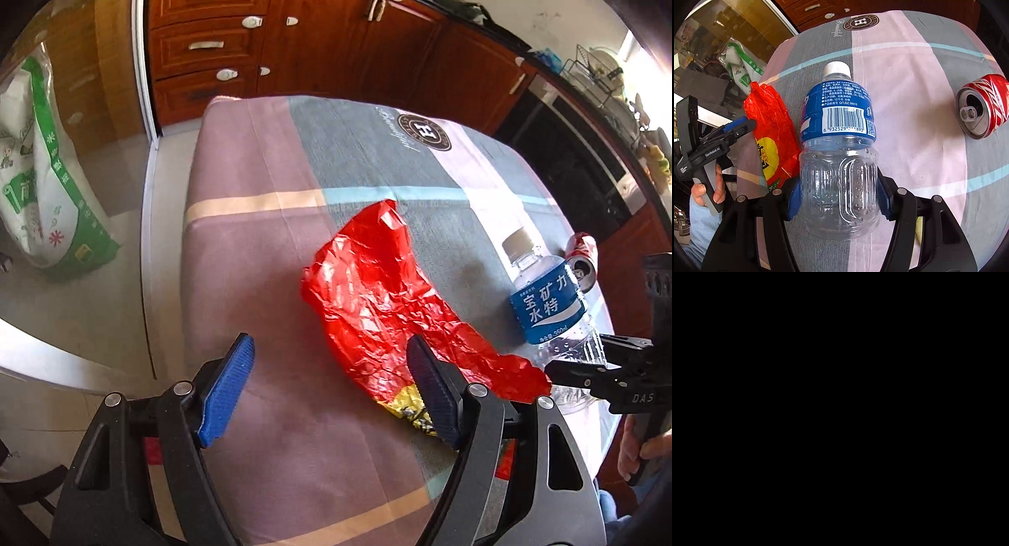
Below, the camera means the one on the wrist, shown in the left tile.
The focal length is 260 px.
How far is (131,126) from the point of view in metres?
0.576

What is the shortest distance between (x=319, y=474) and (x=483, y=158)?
1.356ft

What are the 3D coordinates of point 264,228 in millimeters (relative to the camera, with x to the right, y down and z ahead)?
(-40, -27, 158)

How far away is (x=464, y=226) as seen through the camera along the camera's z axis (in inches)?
8.27

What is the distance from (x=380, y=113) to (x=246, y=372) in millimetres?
321

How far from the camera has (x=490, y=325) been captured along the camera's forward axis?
0.167 metres

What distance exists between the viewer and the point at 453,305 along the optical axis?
166 mm

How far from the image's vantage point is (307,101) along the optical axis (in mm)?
254

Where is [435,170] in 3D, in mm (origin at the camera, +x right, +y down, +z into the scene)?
(115, -109, 243)

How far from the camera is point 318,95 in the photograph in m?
0.952

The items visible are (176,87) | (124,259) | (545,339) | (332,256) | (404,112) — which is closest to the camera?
(332,256)

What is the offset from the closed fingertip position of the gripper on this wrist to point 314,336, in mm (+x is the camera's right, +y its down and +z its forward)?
(-7, -1, 4)

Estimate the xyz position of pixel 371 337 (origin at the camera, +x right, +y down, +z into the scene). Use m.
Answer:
(0.021, 0.032, 0.123)

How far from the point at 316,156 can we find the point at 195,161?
0.104m

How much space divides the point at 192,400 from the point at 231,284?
77 millimetres

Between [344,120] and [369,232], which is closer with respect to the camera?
[369,232]

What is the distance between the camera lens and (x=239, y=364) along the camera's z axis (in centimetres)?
9.7

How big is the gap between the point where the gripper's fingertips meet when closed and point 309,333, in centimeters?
1.1

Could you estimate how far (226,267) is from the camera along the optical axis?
14.0 centimetres

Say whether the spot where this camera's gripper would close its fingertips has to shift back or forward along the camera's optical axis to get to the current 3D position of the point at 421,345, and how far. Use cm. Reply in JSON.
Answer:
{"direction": "back", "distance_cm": 3.2}

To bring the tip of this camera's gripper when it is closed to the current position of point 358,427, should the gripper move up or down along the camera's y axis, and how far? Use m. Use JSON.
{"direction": "down", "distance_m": 0.046}

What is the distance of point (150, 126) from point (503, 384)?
45.65 inches

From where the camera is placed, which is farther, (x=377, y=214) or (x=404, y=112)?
(x=404, y=112)

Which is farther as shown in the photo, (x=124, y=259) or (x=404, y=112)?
(x=124, y=259)

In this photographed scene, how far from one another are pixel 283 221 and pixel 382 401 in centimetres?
12.3

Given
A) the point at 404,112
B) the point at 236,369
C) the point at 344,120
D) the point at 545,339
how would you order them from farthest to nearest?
the point at 404,112 → the point at 344,120 → the point at 545,339 → the point at 236,369

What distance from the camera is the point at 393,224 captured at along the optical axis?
0.130 m
